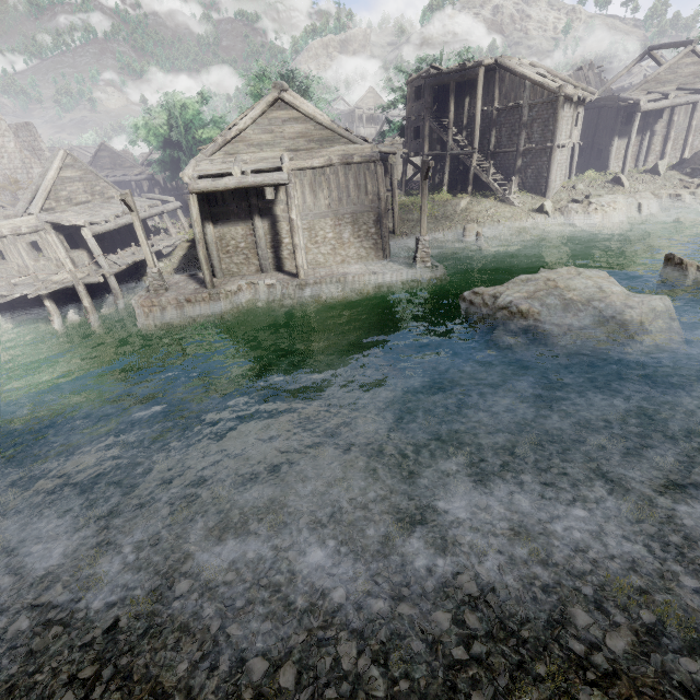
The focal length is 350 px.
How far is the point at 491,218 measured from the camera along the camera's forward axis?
25.5 m

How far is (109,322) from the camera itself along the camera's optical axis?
19.2 m

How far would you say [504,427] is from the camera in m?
8.62

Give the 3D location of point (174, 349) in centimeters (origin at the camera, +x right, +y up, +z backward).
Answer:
(-777, 2, -1548)

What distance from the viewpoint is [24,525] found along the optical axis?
754cm

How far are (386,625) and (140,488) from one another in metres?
6.42

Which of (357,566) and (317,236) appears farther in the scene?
(317,236)

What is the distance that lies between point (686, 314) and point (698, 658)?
13.3 meters

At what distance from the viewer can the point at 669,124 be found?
28844 millimetres

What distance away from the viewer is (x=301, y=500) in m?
7.16

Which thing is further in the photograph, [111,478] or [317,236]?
[317,236]

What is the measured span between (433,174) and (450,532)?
36749 mm

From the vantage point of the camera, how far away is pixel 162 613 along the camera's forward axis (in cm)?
525

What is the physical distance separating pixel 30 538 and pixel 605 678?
32.6 feet

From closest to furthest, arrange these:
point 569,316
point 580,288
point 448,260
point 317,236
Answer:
point 569,316 → point 580,288 → point 317,236 → point 448,260

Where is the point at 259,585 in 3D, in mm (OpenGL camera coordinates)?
(-1412, -3688, -5477)

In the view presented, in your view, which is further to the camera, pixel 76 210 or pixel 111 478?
pixel 76 210

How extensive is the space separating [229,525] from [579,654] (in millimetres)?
5679

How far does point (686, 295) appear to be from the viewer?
13.3m

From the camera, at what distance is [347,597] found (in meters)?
5.12

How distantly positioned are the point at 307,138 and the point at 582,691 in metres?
20.4

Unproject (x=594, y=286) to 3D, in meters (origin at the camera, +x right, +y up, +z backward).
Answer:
(8.86, 2.32, -12.68)

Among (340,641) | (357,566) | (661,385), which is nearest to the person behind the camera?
(340,641)
